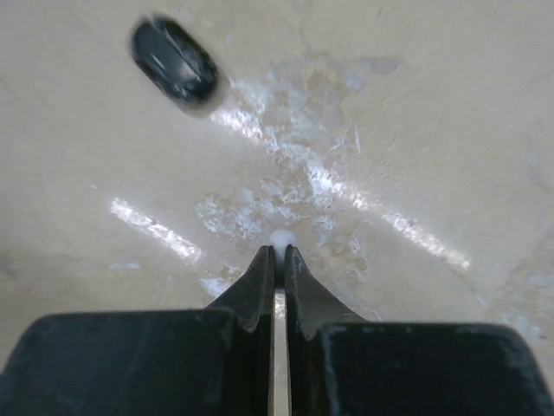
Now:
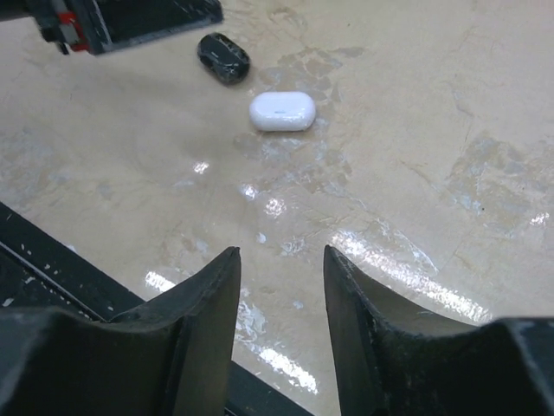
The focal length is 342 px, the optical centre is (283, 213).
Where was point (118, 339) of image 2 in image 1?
on the gripper
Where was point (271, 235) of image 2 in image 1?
hidden
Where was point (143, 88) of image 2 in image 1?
[49, 100]
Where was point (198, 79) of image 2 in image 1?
[136, 91]
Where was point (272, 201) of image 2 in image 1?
hidden
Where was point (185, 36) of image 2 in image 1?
[111, 8]
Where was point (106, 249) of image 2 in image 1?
hidden
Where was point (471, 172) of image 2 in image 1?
[536, 282]
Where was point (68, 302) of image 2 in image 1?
out of view
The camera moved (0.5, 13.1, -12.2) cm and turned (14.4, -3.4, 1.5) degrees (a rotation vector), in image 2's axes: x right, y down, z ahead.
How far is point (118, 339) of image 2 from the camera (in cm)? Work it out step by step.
Same point in image 1: it moves with the camera, so can't triangulate
Depth ~ 4.3 cm
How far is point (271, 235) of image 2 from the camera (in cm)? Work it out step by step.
Same point in image 1: hidden, so can't triangulate
Depth ~ 32.5 cm
